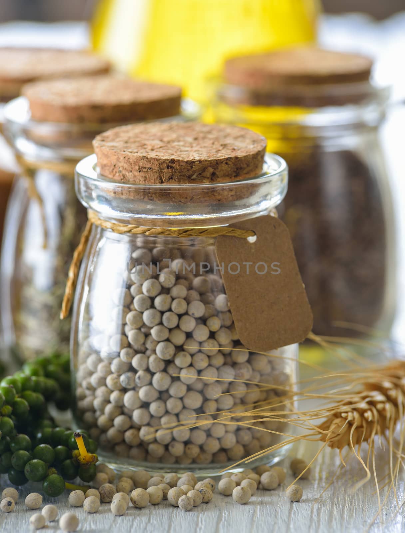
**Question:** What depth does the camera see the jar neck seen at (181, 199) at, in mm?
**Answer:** 272 mm

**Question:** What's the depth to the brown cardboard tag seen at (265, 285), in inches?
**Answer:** 11.3 in

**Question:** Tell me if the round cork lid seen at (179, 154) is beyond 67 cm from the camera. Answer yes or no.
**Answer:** no

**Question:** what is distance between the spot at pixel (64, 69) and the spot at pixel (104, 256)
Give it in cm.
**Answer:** 11.2 cm

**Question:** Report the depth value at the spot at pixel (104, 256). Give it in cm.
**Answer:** 29.3 cm

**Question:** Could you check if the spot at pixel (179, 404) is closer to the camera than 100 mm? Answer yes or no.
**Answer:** no

